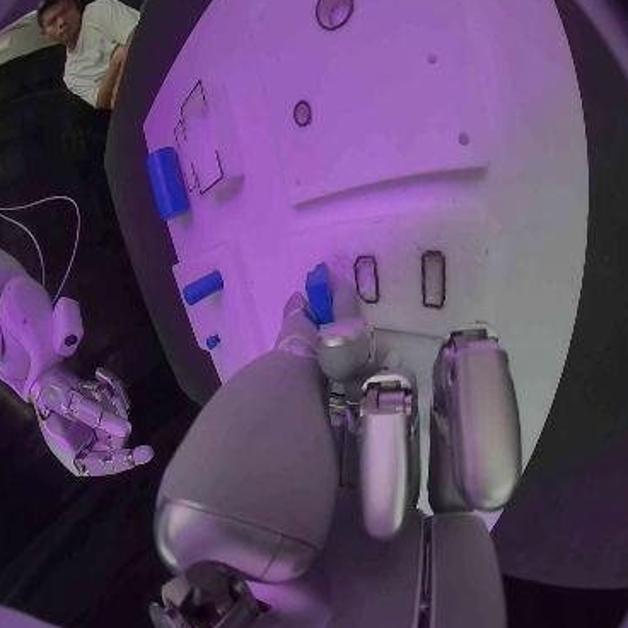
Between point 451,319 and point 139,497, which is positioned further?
point 139,497

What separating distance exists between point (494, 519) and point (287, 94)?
291 mm

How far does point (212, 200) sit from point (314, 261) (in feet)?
0.395

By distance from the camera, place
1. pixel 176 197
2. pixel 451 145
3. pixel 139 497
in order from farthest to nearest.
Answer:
pixel 139 497, pixel 176 197, pixel 451 145

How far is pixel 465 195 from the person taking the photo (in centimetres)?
9.3

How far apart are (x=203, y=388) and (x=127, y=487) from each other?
635 millimetres

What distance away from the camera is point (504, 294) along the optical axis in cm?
9.6

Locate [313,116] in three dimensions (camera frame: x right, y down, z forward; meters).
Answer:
(0.000, -0.089, 0.116)

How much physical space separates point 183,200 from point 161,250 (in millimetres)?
157

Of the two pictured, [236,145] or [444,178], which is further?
[236,145]

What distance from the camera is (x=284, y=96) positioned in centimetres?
11.9

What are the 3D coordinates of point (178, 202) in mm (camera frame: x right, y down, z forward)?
(-136, -95, 206)

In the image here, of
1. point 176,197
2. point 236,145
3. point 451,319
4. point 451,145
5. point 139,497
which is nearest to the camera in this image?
point 451,145

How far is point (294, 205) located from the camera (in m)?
0.153

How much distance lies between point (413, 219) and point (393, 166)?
0.023 meters

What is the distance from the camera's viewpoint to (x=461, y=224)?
9.7 cm

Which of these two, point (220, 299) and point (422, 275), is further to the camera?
point (220, 299)

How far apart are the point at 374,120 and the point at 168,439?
1023 millimetres

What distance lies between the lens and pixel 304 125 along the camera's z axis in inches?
4.71

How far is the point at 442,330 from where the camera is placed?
118 mm

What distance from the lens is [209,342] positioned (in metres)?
0.255

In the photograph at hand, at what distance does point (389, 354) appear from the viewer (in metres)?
0.147

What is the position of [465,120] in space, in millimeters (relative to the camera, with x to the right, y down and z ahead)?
(65, -68, 77)
